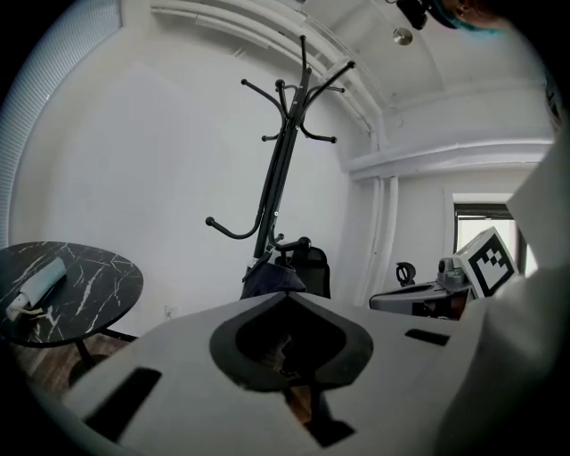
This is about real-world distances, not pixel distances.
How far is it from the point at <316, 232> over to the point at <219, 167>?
98.9 centimetres
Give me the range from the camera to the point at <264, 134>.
93.9 centimetres
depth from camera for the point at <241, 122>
83.3 centimetres
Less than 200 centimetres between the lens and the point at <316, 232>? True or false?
true
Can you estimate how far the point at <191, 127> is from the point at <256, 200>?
68.8 centimetres
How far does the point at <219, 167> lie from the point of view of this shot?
78.7 centimetres
